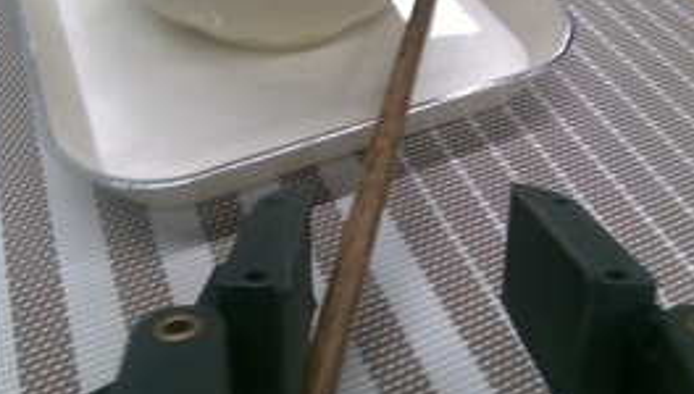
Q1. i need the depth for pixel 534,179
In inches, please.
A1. 6.2 in

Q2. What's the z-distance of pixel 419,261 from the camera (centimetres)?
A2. 14.0 cm

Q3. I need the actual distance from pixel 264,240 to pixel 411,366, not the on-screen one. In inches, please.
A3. 2.3 in

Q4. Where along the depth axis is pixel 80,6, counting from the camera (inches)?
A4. 7.4 in

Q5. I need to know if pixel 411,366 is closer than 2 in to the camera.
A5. no

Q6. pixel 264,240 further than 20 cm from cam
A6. no

